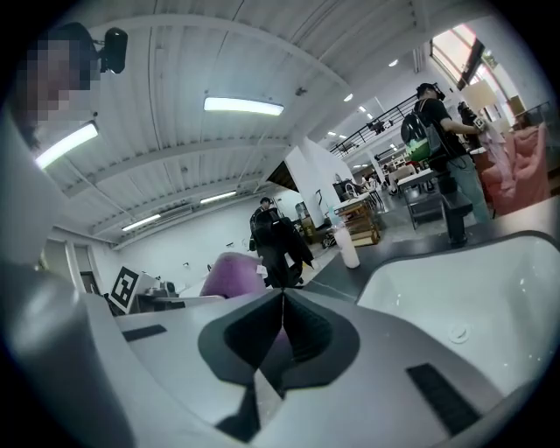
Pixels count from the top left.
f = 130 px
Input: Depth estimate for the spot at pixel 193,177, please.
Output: ~9.5 feet.
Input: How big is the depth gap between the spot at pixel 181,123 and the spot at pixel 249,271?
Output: ~3.9 feet.
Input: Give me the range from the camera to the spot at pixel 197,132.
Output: ~5.7 feet.
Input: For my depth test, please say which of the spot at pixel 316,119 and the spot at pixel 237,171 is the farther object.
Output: The spot at pixel 237,171.
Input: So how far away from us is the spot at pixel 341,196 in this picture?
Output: ~10.7 feet.
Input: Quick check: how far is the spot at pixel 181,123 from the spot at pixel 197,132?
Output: ~1.1 feet.
